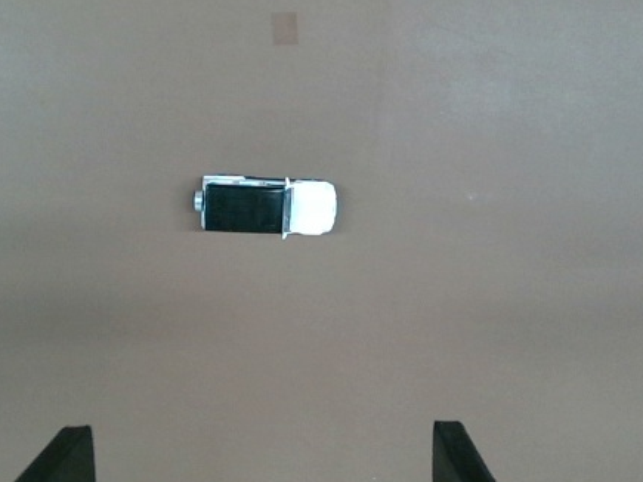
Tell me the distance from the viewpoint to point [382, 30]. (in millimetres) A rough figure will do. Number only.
537
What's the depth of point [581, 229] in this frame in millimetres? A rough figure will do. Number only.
595
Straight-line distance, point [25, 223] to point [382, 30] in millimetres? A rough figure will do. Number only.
389
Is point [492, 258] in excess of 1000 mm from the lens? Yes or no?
No
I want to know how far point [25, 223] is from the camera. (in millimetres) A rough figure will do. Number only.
540
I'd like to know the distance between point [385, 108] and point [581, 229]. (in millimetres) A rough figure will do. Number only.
240
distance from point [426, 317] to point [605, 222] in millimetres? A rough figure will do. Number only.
208
